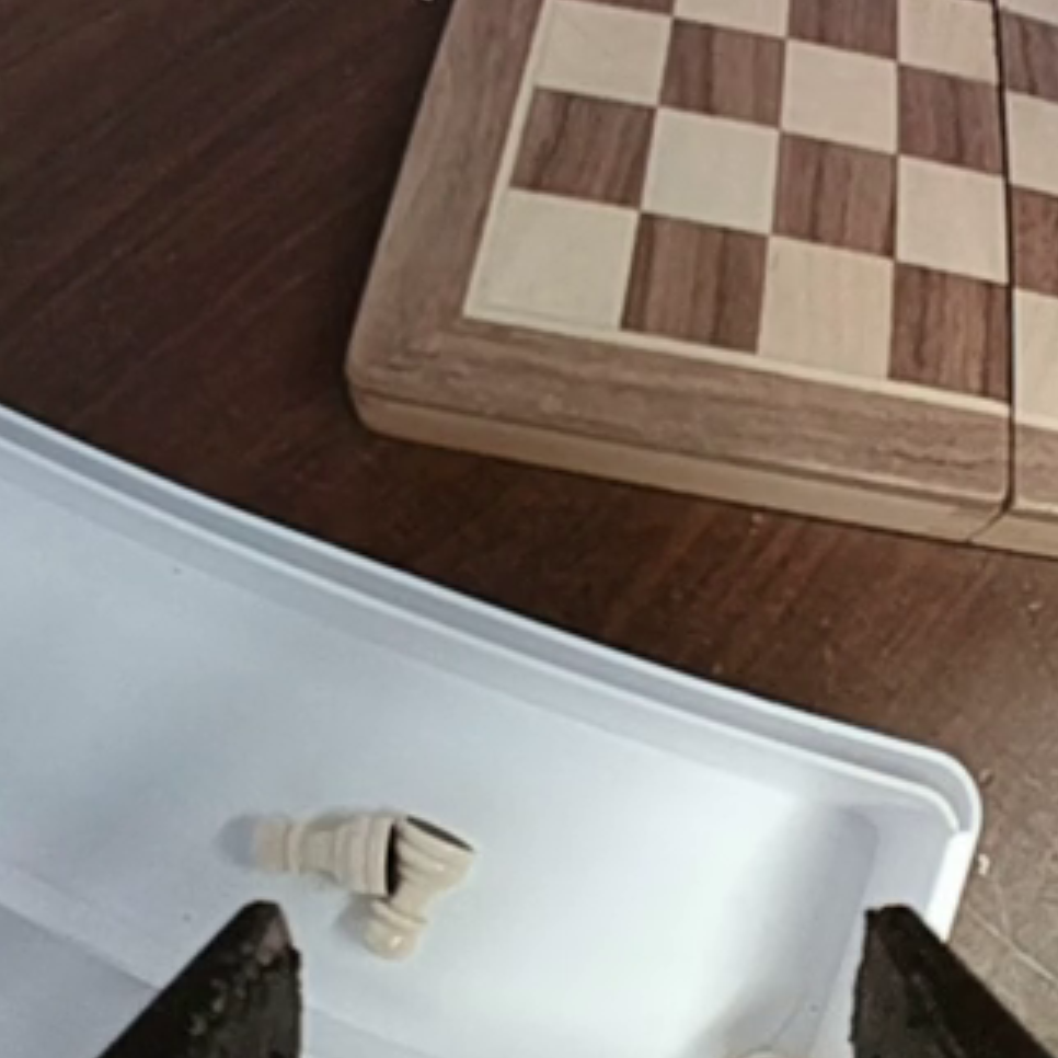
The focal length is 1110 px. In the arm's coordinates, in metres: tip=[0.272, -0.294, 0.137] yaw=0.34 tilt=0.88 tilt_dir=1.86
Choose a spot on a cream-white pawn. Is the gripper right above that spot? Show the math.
Cream-white pawn: pixel (432, 859)
Spot straight below the gripper: (541, 927)
Gap right in the picture: about -0.021 m
Gap up in the picture: about 0.013 m
Picture right, in the arm's axes = (cos(yaw), sin(yaw)) = (cos(0.34), sin(0.34)) = (0.943, 0.333)
Picture up, in the arm's axes = (-sin(yaw), cos(yaw)) = (-0.333, 0.943)
Move = gap right * picture right + gap up * picture up = -0.021 * (0.943, 0.333) + 0.013 * (-0.333, 0.943) = (-0.024, 0.005) m
Target = tip + move = (0.272, -0.294) + (-0.024, 0.005) = (0.248, -0.289) m
Distance to move = sqrt((-0.024)^2 + 0.005^2) = 0.025 m
Lined up (within 0.02 m)? 0.025 >= 0.02, so no
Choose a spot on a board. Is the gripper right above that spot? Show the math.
Board: pixel (819, 195)
Spot straight below the gripper: (541, 927)
Gap right in the picture: about 0.061 m
Gap up in the picture: about 0.158 m
Picture right, in the arm's axes = (cos(yaw), sin(yaw)) = (cos(0.34), sin(0.34)) = (0.943, 0.333)
Picture up, in the arm's axes = (-sin(yaw), cos(yaw)) = (-0.333, 0.943)
Move = gap right * picture right + gap up * picture up = 0.061 * (0.943, 0.333) + 0.158 * (-0.333, 0.943) = (0.005, 0.169) m
Target = tip + move = (0.272, -0.294) + (0.005, 0.169) = (0.277, -0.125) m
Distance to move = sqrt(0.005^2 + 0.169^2) = 0.169 m
Lined up (within 0.02 m)? 0.169 >= 0.02, so no
